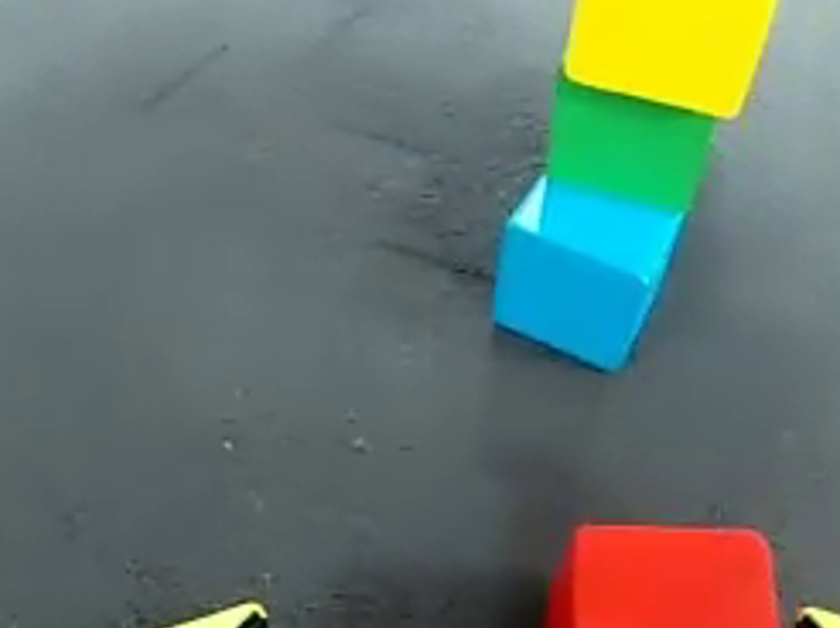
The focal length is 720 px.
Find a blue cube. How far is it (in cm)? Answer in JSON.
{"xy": [582, 264], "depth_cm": 13.6}
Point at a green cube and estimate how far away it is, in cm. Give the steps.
Position in the image: (612, 145)
Opposite edges: (552, 126), (704, 167)
Size in the image = √((704 − 552)² + (167 − 126)²) = 157 px
Physical size ≈ 3.0 cm
Distance = focal length × physical size / size in the image = 720 × 3.0 / 157 = 13.8 cm
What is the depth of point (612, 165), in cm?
13.7
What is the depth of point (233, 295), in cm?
15.8
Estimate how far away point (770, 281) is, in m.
0.179
